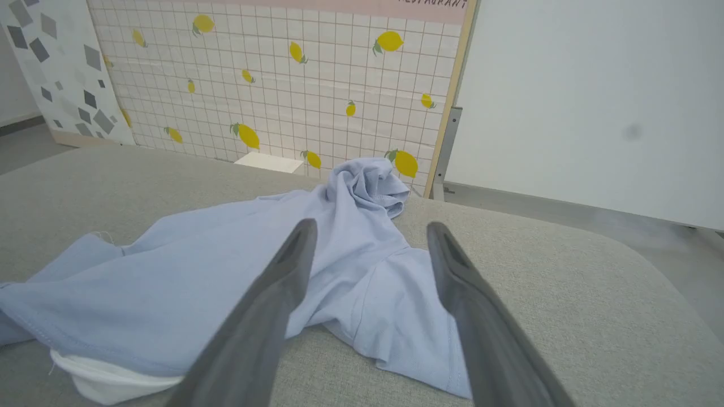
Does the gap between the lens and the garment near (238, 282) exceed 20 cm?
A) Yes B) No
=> A) Yes
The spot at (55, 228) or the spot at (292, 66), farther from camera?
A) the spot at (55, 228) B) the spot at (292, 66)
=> B) the spot at (292, 66)
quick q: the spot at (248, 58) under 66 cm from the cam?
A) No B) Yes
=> A) No
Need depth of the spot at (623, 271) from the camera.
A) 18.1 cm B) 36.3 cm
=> B) 36.3 cm
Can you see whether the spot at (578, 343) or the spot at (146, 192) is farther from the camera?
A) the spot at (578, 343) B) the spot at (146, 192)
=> B) the spot at (146, 192)
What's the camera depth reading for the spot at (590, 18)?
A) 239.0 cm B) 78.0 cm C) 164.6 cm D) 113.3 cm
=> B) 78.0 cm
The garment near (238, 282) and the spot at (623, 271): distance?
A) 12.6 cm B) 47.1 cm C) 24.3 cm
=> B) 47.1 cm
